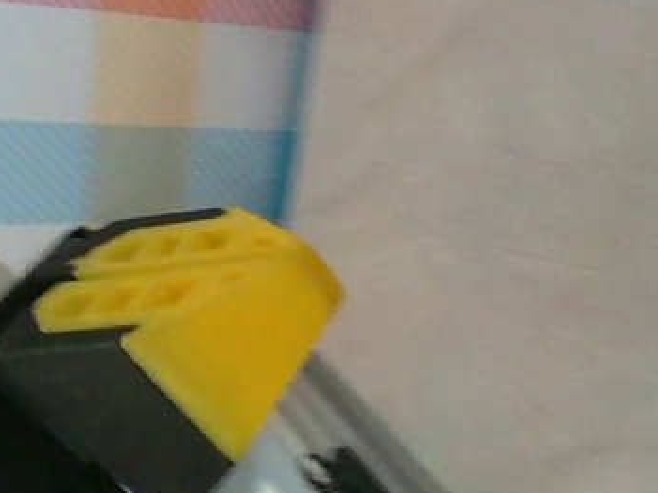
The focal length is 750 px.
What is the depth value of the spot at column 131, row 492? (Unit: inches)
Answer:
About 6.4 inches from the camera.
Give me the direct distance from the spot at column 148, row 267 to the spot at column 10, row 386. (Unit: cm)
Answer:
It comes to 4.1 centimetres.
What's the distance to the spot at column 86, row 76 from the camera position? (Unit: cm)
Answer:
I'd say 58.7 centimetres.
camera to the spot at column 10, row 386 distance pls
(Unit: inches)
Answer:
Looks like 6.2 inches.
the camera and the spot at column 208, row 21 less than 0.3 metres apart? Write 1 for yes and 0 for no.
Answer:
0
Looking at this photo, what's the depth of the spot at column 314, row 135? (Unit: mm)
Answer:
Roughly 604 millimetres.
